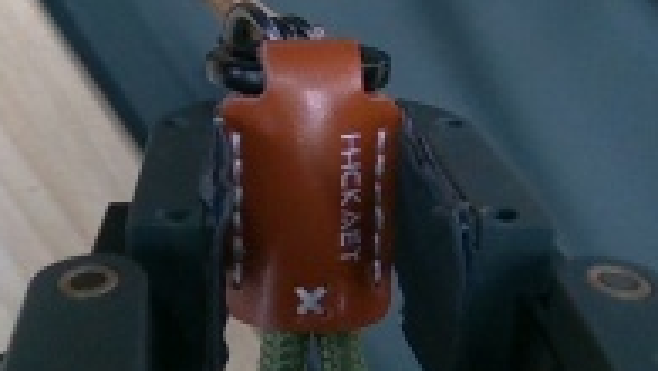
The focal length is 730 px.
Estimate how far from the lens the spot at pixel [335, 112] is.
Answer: 9.6 cm
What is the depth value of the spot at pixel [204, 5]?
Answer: 21.3 cm
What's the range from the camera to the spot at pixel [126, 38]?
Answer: 21.1 cm
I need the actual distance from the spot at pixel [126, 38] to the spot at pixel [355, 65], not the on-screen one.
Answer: 13.3 cm
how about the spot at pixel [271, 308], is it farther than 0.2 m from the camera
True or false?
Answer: False
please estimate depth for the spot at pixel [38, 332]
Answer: 6.2 cm
